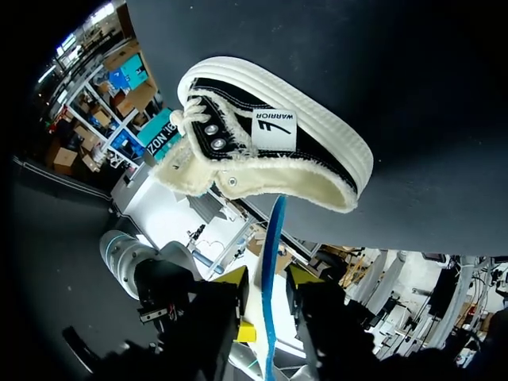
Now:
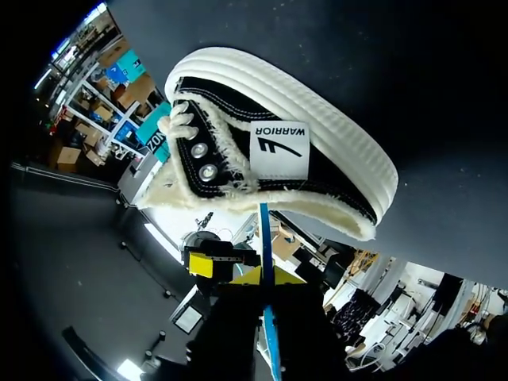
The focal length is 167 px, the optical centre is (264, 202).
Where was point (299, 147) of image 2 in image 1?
[289, 127]
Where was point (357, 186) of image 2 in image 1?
[336, 157]
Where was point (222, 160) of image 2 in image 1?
[230, 136]
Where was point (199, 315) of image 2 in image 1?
hidden
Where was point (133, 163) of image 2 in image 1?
[127, 172]
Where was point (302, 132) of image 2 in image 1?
[291, 117]
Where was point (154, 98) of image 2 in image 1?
[151, 109]
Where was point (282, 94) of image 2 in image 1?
[277, 92]
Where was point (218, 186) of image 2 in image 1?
[226, 152]
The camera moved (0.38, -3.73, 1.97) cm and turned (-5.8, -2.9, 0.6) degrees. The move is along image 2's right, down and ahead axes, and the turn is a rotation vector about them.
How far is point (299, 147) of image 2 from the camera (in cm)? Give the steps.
Match in image 1: (289, 127)
Lens distortion: too large to triangulate
Depth by eye ≈ 8.9 cm
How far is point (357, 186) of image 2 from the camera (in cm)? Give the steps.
Match in image 1: (336, 157)
Lens distortion: too large to triangulate
Depth by eye ≈ 9.1 cm
